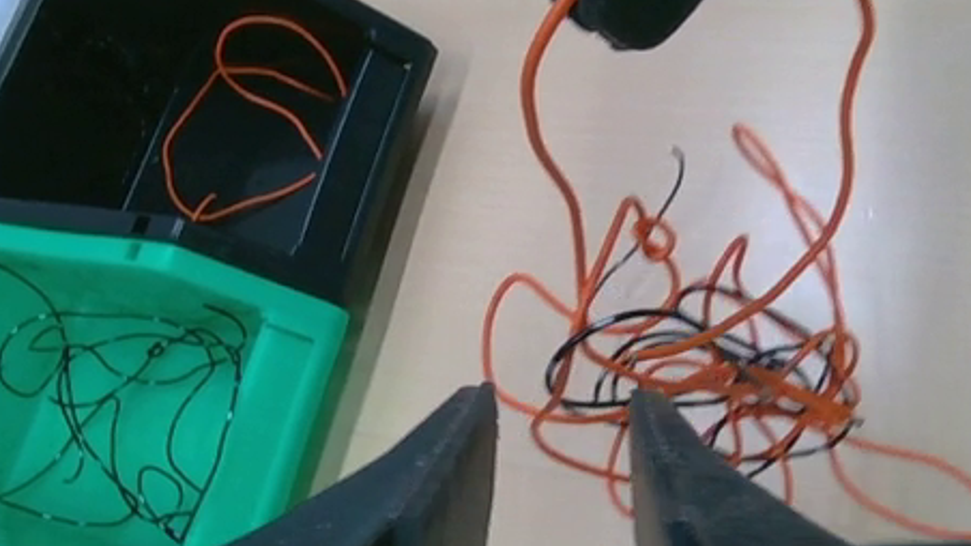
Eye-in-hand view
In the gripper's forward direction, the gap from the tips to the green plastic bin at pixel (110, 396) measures 11.7 centimeters.
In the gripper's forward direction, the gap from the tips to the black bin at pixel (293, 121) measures 23.9 centimeters.
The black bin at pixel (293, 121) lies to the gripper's left.
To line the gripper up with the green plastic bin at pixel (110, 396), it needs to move 20.2 centimeters to the left.
